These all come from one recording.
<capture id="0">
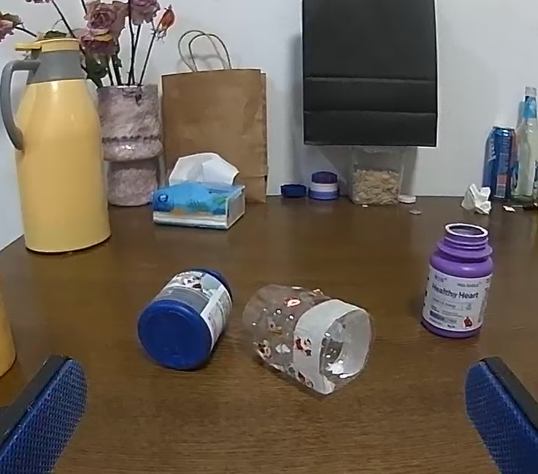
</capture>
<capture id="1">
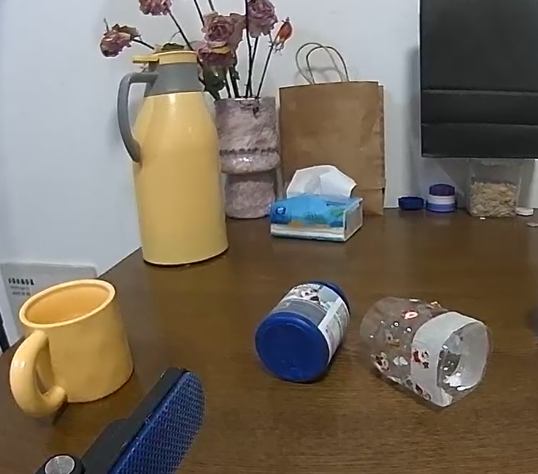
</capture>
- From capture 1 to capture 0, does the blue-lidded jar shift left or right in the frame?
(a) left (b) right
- (a)
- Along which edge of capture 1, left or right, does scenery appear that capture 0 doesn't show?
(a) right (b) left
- (b)
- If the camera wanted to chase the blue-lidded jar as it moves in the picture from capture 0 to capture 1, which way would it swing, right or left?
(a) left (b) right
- (b)
